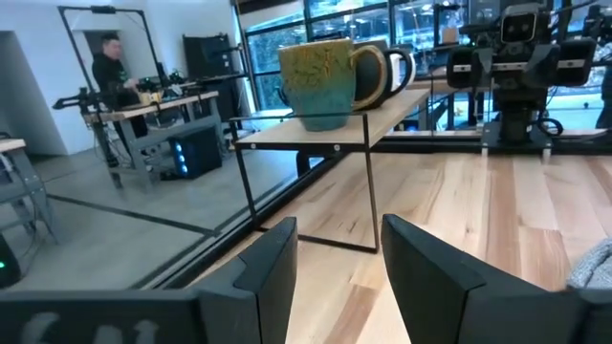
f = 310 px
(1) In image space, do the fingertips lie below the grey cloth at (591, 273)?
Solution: No.
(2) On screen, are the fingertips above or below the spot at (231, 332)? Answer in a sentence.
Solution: The fingertips appear above the spot at (231, 332) in the photo.
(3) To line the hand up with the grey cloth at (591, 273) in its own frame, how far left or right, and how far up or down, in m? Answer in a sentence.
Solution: It's 0.251 metres right and 0.128 metres down.
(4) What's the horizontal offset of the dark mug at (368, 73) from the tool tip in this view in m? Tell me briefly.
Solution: 0.065 metres right or so.
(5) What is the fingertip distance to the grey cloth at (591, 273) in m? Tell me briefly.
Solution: 0.314 metres from the fingertips.
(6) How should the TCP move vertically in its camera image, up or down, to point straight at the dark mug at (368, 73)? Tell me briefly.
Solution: In the picture, up.
